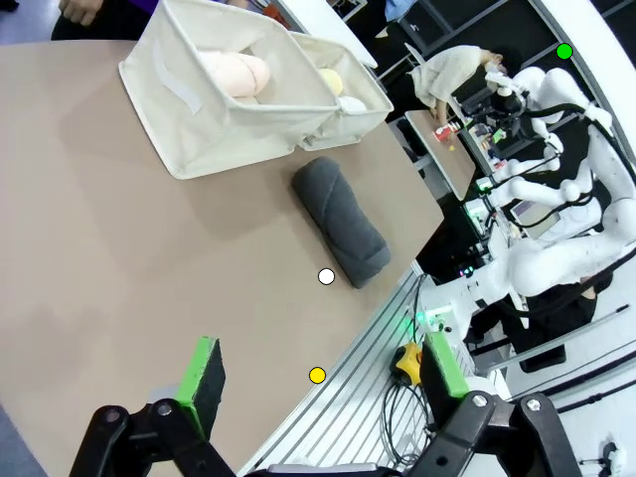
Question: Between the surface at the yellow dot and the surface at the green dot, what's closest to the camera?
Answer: the surface at the yellow dot

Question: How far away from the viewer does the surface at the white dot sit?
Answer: roughly 22 in

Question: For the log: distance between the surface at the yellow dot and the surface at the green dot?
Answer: roughly 183 in

